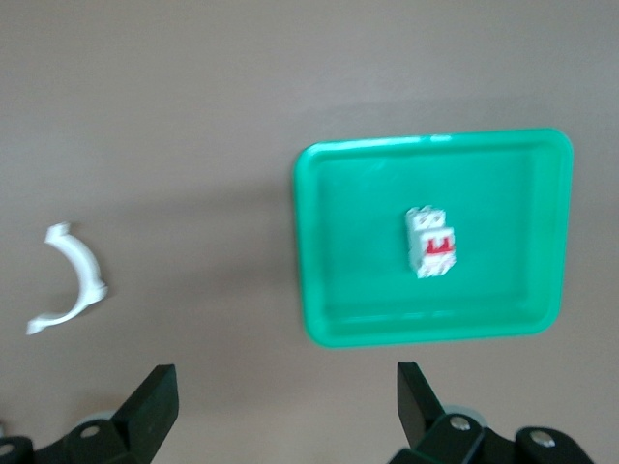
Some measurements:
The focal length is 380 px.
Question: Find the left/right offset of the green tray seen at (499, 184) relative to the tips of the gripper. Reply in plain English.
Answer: 9.9 inches right.

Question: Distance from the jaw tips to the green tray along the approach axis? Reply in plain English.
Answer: 12.5 inches forward.

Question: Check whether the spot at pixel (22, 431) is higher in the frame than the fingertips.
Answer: No.

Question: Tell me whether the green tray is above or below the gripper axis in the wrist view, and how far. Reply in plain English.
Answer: I'd say 3.4 inches up.

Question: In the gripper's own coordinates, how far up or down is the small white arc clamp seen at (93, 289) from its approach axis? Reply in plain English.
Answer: It's 1.9 inches down in the gripper's frame.

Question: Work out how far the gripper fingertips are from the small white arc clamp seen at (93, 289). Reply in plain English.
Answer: The gap is 16.3 inches.

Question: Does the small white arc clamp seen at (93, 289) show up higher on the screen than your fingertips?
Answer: Yes.

